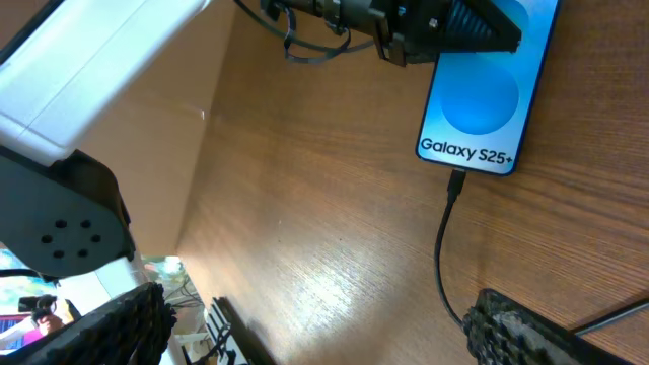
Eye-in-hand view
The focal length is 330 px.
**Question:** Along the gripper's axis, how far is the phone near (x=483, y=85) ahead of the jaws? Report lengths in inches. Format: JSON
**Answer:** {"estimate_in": 7.8}

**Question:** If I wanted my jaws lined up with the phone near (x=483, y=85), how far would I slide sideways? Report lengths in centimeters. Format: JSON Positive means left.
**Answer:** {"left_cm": -12.8}

